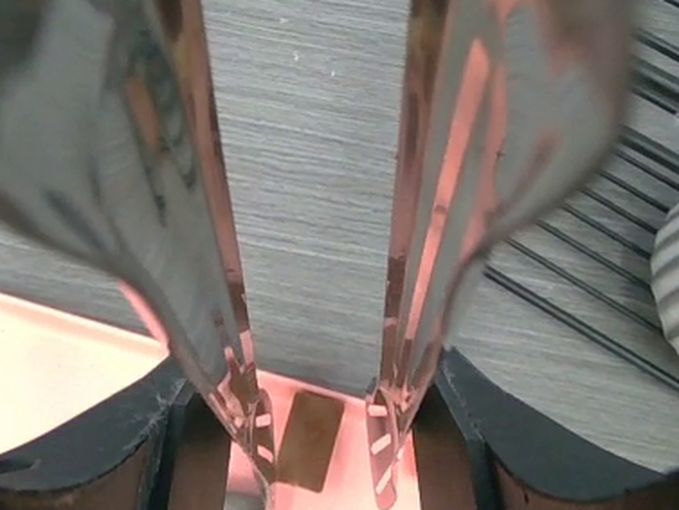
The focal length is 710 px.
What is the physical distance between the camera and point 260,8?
372 mm

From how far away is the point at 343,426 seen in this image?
294 millimetres

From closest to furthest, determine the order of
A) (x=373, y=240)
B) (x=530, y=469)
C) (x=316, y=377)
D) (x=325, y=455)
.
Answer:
(x=530, y=469), (x=325, y=455), (x=316, y=377), (x=373, y=240)

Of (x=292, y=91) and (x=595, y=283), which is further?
(x=292, y=91)

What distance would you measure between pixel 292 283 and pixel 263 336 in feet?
0.089

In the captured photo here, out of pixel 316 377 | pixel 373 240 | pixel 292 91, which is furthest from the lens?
pixel 292 91

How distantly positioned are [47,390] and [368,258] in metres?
0.150

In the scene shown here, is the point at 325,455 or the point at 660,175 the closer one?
the point at 325,455

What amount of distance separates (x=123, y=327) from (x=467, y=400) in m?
0.237

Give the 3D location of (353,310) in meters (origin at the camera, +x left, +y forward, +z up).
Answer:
(-0.006, 0.317, -0.025)

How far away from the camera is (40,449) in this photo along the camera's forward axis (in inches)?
3.21

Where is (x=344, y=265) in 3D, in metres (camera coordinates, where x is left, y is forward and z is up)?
(-0.002, 0.324, -0.005)

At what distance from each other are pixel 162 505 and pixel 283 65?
30.5cm

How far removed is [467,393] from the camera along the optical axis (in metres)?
0.106

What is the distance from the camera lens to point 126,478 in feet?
0.236

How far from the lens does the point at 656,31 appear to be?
376 mm

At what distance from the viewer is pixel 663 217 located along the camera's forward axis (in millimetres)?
336

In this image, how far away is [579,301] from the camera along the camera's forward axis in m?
0.322

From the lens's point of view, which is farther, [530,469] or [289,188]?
[289,188]

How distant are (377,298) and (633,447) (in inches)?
5.02

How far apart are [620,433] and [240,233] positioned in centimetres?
19.0

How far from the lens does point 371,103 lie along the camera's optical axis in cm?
35.5

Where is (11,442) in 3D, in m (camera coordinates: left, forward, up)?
(0.135, 0.287, -0.077)
